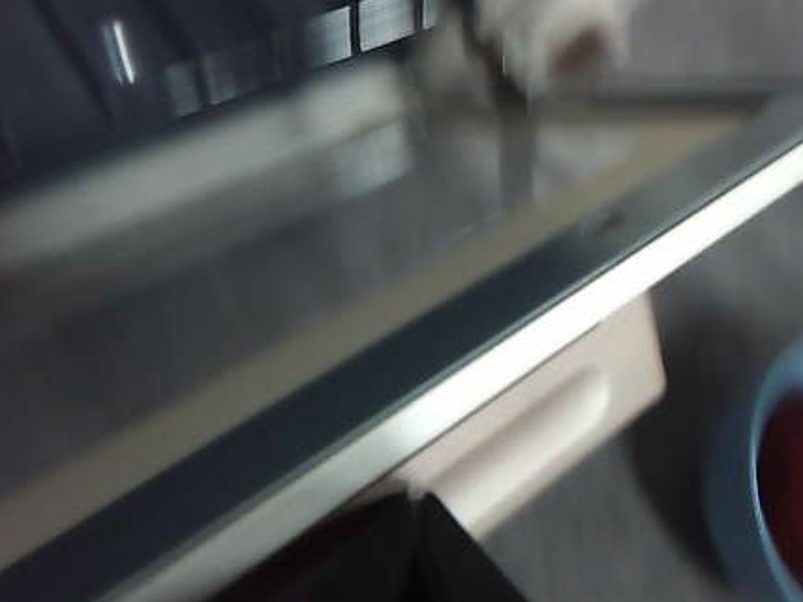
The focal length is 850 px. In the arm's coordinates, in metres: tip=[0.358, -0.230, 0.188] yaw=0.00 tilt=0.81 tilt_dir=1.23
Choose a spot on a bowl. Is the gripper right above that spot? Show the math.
Bowl: at (740, 520)
Going straight down, the gripper lands at: (246, 600)
Gap right in the image ≈ 0.176 m
Gap up in the image ≈ 0.029 m
Image right, in the arm's axes = (cos(yaw), sin(yaw)) = (cos(0.00), sin(0.00)) = (1.000, 0.000)
Image up, in the arm's axes = (-sin(yaw), cos(yaw)) = (0.000, 1.000)
Move = gap right × image right + gap up × image up = 0.176 × (1.000, 0.000) + 0.029 × (0.000, 1.000) = (0.176, 0.029) m
Goal = tip + move = (0.358, -0.230) + (0.176, 0.029) = (0.534, -0.201) m
Length of the move = √(0.176² + 0.029²) = 0.178 m
Lined up (within 0.02 m)? 0.178 ≥ 0.02, so no
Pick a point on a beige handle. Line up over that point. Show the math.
Beige handle: at (550, 422)
Going straight down, the gripper lands at: (246, 600)
Gap right in the image ≈ 0.028 m
Gap up in the image ≈ 0.019 m
Image right, in the arm's axes = (cos(yaw), sin(yaw)) = (cos(0.00), sin(0.00)) = (1.000, 0.000)
Image up, in the arm's axes = (-sin(yaw), cos(yaw)) = (0.000, 1.000)
Move = gap right × image right + gap up × image up = 0.028 × (1.000, 0.000) + 0.019 × (0.000, 1.000) = (0.028, 0.019) m
Goal = tip + move = (0.358, -0.230) + (0.028, 0.019) = (0.386, -0.211) m
Length of the move = √(0.028² + 0.019²) = 0.034 m
Lined up to begin with (within 0.02 m)? 0.034 ≥ 0.02, so no
